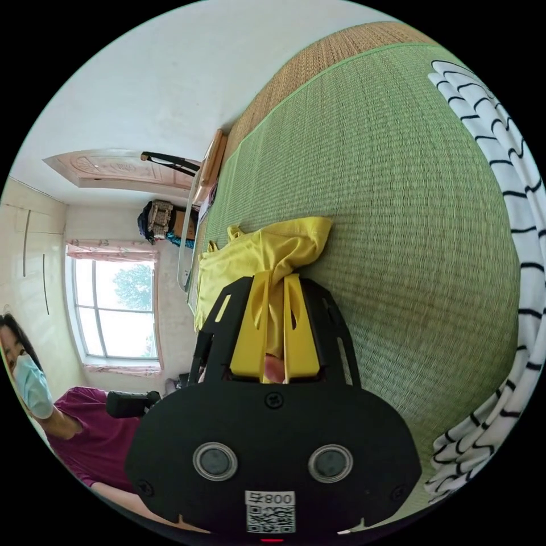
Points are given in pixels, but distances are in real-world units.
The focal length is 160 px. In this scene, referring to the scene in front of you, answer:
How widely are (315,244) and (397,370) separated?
5.06 inches

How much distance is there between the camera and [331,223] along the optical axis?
14.6 cm

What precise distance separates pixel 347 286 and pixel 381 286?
32 millimetres

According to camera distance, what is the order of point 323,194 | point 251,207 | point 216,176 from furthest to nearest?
point 216,176, point 251,207, point 323,194

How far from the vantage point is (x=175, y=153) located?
0.763 meters

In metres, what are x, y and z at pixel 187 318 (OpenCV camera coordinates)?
(-1.818, 0.863, 2.950)

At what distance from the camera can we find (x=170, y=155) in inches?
30.91

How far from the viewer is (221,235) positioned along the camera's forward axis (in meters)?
0.474

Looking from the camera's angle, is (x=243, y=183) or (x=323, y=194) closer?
(x=323, y=194)

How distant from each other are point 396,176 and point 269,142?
0.285m

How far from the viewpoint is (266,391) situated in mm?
47

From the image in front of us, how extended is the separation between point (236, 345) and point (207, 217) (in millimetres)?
804

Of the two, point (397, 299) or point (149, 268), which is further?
point (149, 268)

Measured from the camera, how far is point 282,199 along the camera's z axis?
0.721 feet

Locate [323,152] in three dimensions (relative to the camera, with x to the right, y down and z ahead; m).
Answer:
(0.060, -0.152, 0.156)

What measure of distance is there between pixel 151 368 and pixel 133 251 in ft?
8.132

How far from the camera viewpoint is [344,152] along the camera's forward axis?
0.132 meters

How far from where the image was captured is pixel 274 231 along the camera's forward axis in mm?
202

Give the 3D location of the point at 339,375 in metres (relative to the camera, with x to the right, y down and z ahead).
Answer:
(0.027, 0.041, 0.056)

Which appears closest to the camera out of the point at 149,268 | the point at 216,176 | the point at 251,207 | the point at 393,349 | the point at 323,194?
the point at 393,349

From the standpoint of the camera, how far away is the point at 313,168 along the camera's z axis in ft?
0.557

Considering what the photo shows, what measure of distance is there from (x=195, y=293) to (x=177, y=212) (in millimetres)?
1834

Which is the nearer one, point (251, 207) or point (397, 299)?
point (397, 299)
